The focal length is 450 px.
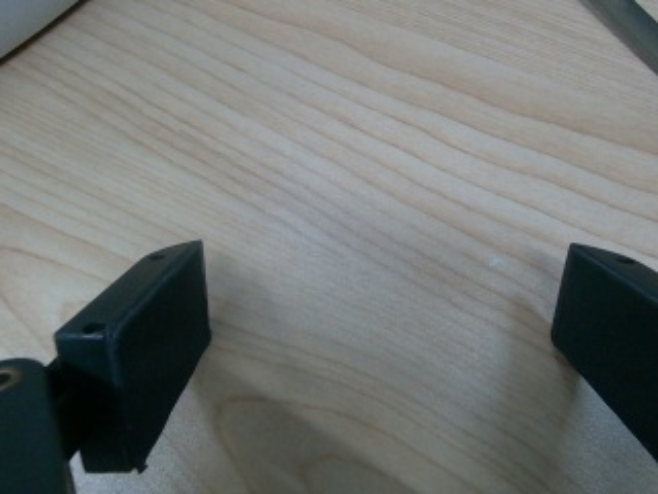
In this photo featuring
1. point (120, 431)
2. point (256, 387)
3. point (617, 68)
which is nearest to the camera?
point (120, 431)

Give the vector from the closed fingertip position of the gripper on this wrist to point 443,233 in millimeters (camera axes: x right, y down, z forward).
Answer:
(19, -10, 5)

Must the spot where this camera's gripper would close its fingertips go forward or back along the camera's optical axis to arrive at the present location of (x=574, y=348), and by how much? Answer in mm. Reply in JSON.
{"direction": "back", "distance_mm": 27}

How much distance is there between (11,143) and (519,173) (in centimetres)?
15.0

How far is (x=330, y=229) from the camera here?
4.66 inches

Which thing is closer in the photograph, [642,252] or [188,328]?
[188,328]

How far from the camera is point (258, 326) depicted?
10.8 centimetres

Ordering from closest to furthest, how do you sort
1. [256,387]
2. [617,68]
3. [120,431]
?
[120,431] → [256,387] → [617,68]

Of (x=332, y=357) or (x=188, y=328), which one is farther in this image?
(x=332, y=357)

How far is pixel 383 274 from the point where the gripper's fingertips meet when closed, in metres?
0.003

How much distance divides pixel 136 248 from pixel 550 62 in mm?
139

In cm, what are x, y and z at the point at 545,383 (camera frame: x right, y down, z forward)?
(4.9, 3.1, 9.9)

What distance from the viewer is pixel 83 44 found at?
155 mm

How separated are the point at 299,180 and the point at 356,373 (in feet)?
0.182

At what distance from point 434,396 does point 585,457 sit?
0.033 meters

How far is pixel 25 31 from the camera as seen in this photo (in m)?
0.151

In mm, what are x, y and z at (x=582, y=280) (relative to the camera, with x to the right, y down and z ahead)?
(47, 6, 81)

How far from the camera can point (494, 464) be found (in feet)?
0.303

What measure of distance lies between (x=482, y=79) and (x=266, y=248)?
8.8 cm

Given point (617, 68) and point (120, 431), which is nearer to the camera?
point (120, 431)

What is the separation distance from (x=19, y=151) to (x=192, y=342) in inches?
3.78

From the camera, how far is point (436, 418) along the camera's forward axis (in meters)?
0.097

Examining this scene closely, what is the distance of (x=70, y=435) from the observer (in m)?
0.061

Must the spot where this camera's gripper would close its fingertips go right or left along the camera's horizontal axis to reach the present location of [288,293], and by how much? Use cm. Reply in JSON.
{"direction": "left", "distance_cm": 2.1}

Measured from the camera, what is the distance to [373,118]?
0.135 m

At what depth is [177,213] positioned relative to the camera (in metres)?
0.123

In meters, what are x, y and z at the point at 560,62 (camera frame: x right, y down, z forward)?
(0.076, -0.060, 0.144)
